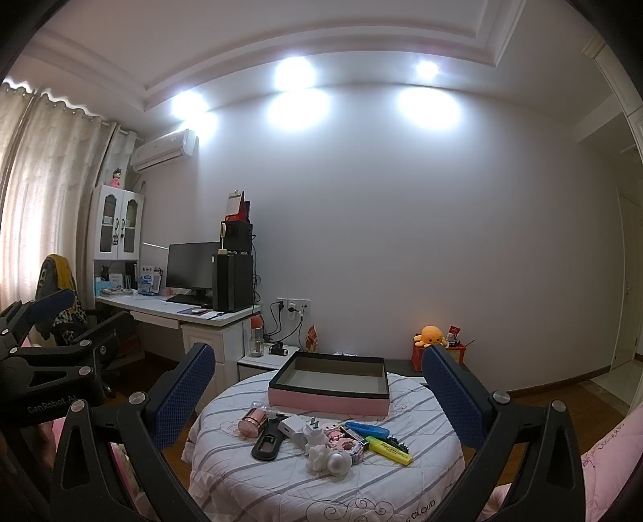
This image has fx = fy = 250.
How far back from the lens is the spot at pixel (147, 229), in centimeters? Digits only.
206
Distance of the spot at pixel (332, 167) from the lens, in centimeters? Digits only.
166
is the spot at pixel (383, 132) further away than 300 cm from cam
Nope
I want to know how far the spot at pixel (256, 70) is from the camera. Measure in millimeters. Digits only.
1423
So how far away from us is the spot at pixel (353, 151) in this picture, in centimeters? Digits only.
163
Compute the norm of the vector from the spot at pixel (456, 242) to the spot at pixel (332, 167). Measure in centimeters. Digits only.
102
